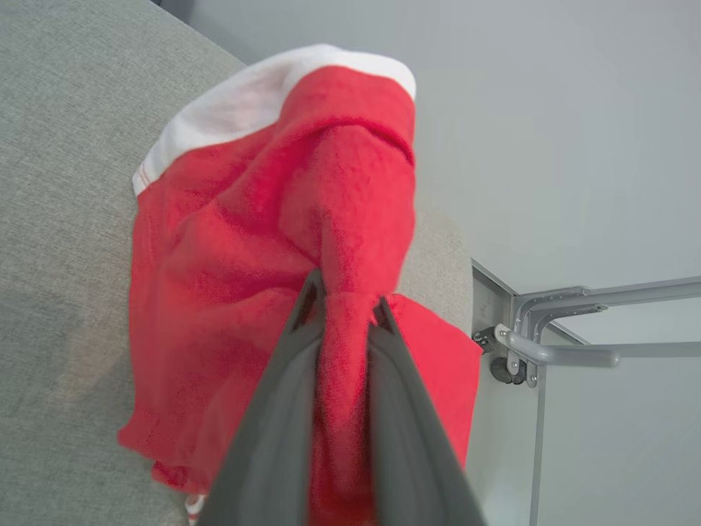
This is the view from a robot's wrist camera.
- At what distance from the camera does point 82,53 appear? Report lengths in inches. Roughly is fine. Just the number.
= 8
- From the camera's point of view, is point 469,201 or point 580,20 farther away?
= point 469,201
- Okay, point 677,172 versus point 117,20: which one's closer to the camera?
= point 117,20
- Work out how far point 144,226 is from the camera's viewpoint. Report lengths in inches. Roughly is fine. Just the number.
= 7
